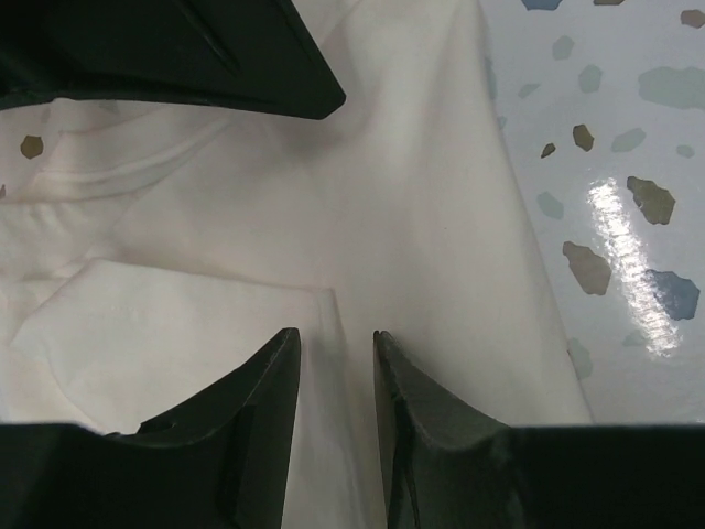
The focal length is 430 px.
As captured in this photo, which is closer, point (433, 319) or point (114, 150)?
point (433, 319)

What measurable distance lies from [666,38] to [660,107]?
0.03 metres

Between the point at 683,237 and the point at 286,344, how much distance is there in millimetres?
133

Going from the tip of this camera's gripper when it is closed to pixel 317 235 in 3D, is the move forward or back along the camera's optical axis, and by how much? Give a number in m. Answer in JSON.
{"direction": "forward", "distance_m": 0.026}

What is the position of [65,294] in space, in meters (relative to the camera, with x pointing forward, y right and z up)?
(0.196, -0.136, -0.012)

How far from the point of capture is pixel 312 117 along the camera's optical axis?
0.471ft

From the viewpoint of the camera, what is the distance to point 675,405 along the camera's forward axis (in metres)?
0.13

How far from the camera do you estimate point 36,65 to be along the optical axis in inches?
3.96

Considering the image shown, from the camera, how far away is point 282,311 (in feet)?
0.56

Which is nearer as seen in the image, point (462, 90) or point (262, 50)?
point (262, 50)

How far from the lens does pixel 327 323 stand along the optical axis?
0.17m

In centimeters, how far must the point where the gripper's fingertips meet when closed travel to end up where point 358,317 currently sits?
1.8

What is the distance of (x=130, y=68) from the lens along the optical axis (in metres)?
0.11

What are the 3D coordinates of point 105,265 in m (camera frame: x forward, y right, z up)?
(0.194, -0.116, 0.001)

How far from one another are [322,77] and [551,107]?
0.09 metres

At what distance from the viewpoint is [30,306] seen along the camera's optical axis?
211mm

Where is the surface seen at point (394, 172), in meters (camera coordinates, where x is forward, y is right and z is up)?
(0.167, 0.014, 0.037)

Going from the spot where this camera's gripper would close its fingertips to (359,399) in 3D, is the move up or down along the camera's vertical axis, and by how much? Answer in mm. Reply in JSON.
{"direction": "down", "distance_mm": 24}

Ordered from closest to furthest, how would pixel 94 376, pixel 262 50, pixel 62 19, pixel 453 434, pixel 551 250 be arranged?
pixel 453 434
pixel 62 19
pixel 262 50
pixel 551 250
pixel 94 376

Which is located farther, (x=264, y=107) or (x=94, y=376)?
(x=94, y=376)

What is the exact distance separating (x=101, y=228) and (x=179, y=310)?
0.239ft

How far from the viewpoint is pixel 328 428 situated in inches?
6.13

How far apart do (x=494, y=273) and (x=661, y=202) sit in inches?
2.37

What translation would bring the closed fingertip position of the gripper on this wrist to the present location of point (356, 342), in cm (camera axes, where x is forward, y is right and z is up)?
(1.4, 0.7, -0.4)

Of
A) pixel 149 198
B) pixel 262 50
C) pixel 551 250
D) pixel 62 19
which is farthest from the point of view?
pixel 149 198

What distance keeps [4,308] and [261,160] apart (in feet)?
0.51

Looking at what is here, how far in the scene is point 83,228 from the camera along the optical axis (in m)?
0.22
